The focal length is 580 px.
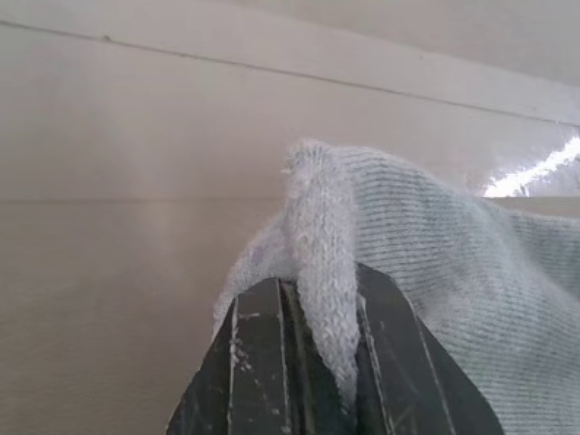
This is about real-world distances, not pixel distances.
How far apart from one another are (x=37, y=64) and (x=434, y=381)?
0.106 m

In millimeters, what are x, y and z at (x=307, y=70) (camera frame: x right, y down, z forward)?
(5, -42, 171)

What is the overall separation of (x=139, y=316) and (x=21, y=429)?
0.028 meters

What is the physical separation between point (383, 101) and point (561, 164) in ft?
0.282

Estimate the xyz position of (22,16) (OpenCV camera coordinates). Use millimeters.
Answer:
(-60, -45, 129)

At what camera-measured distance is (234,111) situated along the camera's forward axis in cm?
14.6

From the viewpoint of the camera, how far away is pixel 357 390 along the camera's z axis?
64mm

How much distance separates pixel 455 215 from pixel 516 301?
0.022 metres

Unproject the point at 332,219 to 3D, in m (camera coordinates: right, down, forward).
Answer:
(0.006, 0.000, 0.081)

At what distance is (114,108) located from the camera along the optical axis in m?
0.127

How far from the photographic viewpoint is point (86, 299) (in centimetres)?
10.0

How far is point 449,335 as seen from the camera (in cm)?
10.4

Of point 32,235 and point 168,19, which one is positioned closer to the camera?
point 32,235

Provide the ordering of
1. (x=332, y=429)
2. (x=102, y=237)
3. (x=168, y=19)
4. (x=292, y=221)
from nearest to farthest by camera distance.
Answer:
1. (x=332, y=429)
2. (x=292, y=221)
3. (x=102, y=237)
4. (x=168, y=19)

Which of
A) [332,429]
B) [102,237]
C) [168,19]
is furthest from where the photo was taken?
[168,19]

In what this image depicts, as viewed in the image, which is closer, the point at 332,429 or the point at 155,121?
the point at 332,429

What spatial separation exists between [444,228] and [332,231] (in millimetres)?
38

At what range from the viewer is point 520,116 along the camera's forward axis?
22.8 cm

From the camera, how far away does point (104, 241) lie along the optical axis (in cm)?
10.8

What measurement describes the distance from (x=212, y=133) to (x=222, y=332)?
76 mm

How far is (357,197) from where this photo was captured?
0.095 m

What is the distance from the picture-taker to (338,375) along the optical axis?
0.065 metres

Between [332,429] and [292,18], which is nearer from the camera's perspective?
[332,429]
